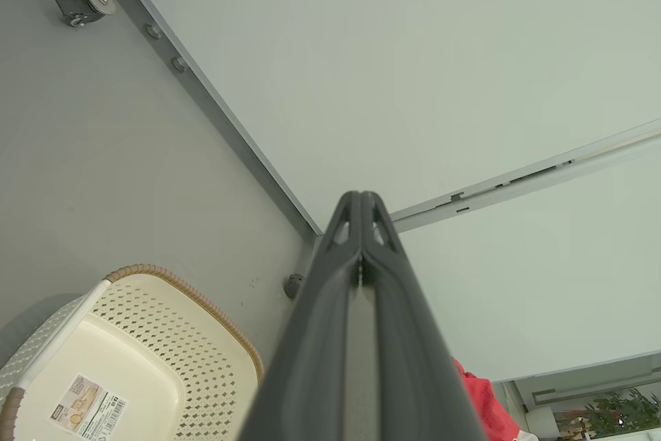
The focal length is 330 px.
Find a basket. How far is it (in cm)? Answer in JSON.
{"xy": [213, 359], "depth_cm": 53.2}
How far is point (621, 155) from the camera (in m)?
0.798
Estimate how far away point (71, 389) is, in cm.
41.5
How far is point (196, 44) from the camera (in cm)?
72.8
